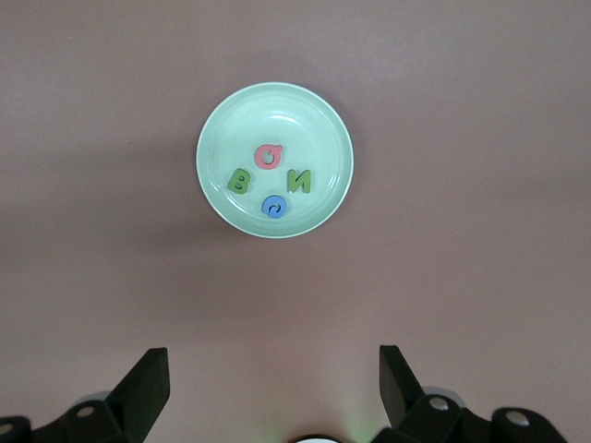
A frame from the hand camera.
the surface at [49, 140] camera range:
18.0 in
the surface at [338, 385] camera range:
23.7 in
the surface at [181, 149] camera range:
18.3 in
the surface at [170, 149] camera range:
18.3 in
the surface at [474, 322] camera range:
22.4 in
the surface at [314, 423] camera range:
24.8 in
